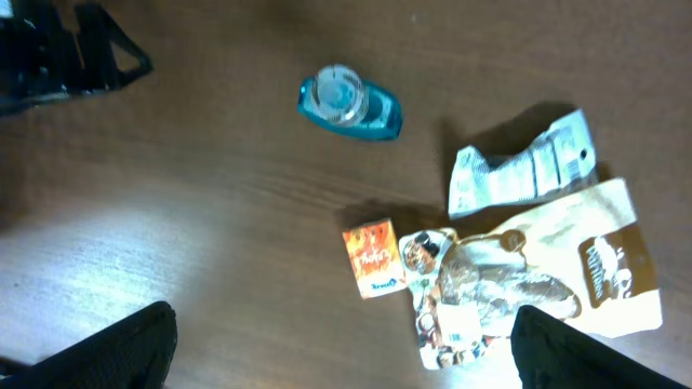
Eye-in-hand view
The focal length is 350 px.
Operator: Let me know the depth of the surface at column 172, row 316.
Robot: roughly 9cm
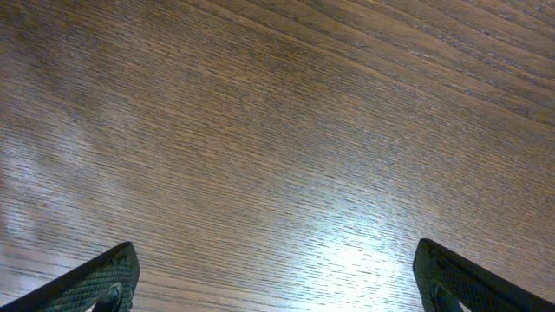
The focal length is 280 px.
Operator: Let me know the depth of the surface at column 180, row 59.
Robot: roughly 12cm
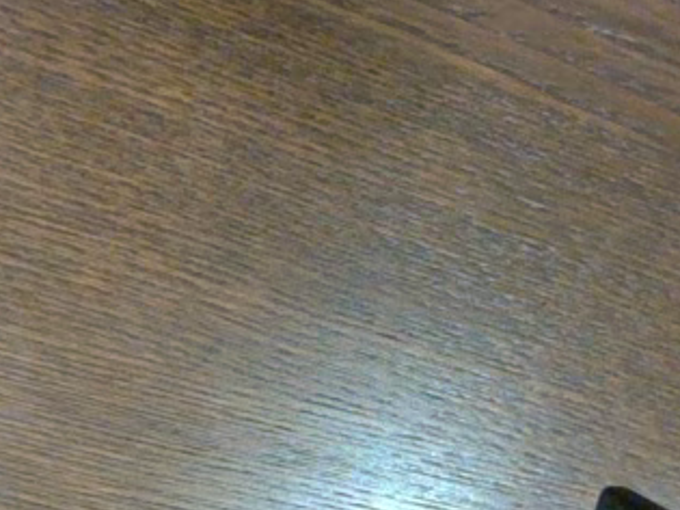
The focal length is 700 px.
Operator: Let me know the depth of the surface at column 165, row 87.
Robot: roughly 12cm
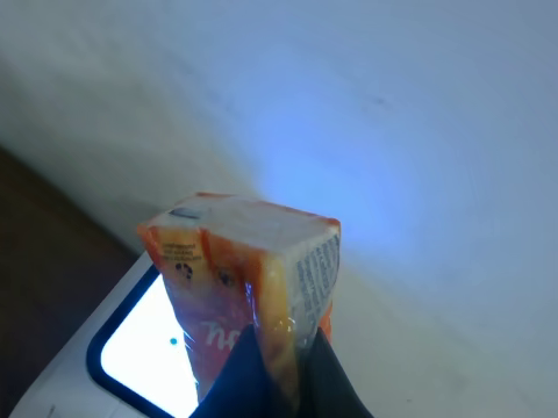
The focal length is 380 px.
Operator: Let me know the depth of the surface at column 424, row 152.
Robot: roughly 20cm
